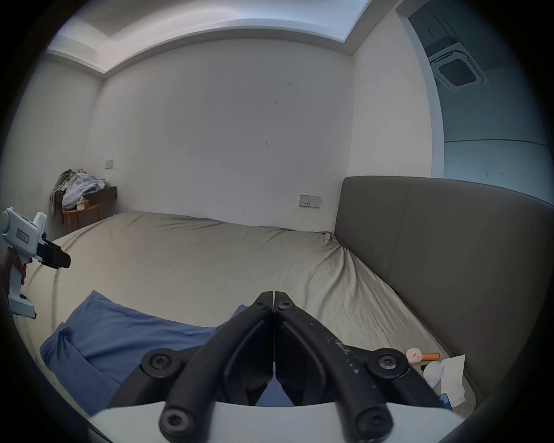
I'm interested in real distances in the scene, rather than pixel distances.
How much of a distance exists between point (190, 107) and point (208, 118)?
9.20 inches

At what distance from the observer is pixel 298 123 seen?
114.8 centimetres

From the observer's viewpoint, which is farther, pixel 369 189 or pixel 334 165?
pixel 334 165

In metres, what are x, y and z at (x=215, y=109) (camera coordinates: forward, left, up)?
(1.082, 0.511, 0.928)

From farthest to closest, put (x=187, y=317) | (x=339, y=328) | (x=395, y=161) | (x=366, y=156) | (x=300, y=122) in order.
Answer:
(x=300, y=122), (x=366, y=156), (x=395, y=161), (x=339, y=328), (x=187, y=317)

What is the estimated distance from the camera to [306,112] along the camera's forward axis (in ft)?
3.687

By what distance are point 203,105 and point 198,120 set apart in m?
0.142

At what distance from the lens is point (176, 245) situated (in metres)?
0.768

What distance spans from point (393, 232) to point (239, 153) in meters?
1.152

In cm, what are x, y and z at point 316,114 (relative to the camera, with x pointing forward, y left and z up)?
(113.0, -31.8, 88.3)

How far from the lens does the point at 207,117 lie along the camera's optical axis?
1093 mm

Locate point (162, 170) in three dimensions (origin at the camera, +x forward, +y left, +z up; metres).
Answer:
(1.171, 1.022, 0.459)

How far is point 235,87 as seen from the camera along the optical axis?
103.9cm

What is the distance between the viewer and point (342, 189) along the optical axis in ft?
3.967

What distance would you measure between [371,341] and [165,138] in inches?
71.81

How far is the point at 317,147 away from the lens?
1.201 metres

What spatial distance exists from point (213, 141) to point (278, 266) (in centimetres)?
107.9

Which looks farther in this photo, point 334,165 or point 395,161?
point 334,165

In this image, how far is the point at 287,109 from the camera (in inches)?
43.91

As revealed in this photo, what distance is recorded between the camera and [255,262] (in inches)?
29.01

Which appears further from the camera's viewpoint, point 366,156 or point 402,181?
point 366,156

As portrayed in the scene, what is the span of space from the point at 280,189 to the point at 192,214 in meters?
0.769

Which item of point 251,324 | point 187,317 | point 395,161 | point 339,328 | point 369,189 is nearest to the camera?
point 251,324
